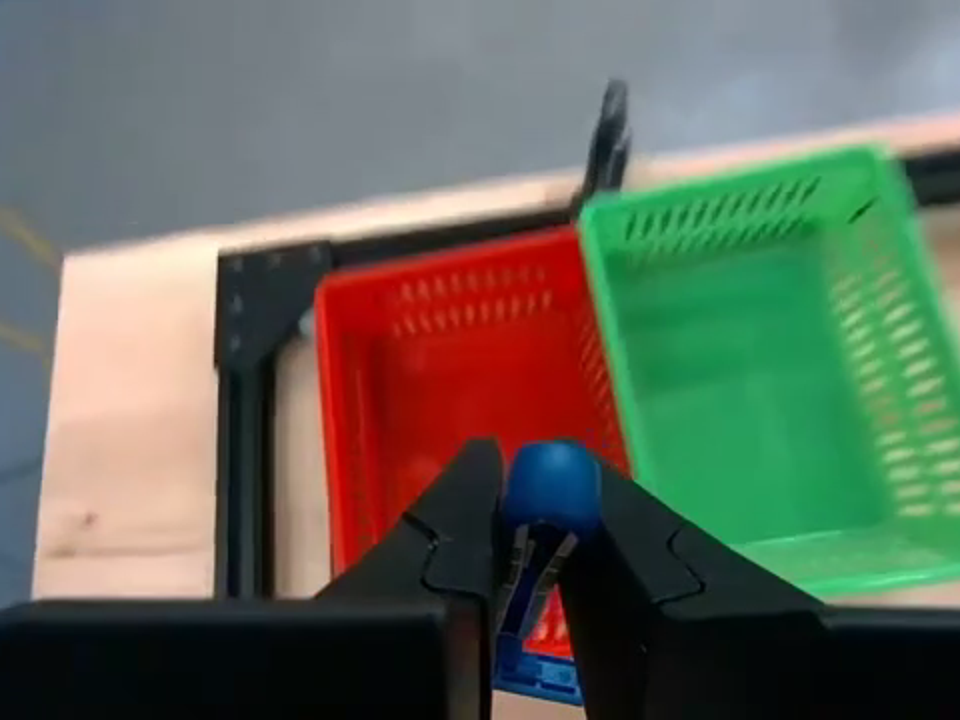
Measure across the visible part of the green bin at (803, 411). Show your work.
Physical span ≈ 15.0 cm
Edges: (756, 168), (849, 592)
Apparent span = √((849 − 756)² + (592 − 168)²) = 434 px
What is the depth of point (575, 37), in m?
1.31
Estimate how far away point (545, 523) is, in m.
0.08
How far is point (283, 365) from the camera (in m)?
0.32
